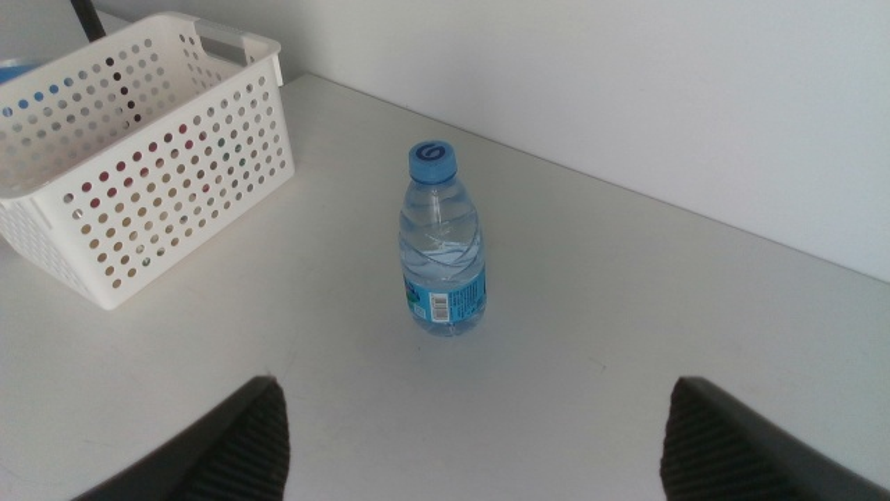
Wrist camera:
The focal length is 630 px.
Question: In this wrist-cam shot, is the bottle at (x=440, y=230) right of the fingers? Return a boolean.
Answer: false

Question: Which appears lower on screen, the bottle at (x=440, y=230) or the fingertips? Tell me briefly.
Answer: In the shot, the fingertips appear lower than the bottle at (x=440, y=230).

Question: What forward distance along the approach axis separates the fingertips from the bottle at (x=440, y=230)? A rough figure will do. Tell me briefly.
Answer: The bottle at (x=440, y=230) is 32 centimeters ahead.

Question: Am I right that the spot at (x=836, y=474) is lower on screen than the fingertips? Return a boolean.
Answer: True.

